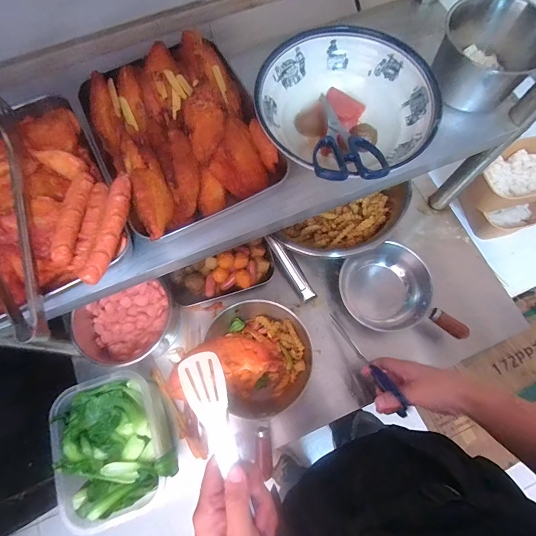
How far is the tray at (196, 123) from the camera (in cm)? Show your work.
Edge pixels: (154, 43), (229, 207)
Physical size ≈ 22.2 cm
Apparent size = sqrt((229 - 154)^2 + (207 - 43)^2) = 180 px
Focal length ≈ 330 px
Depth = focal length * physical size / apparent size = 330 * 22.2 / 180 = 40.7 cm
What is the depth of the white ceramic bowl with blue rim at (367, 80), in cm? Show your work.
Edge pixels: (253, 98), (441, 98)
Physical size ≈ 23.1 cm
Apparent size = 441 - 253 = 188 px
Depth = focal length * physical size / apparent size = 330 * 23.1 / 188 = 40.5 cm
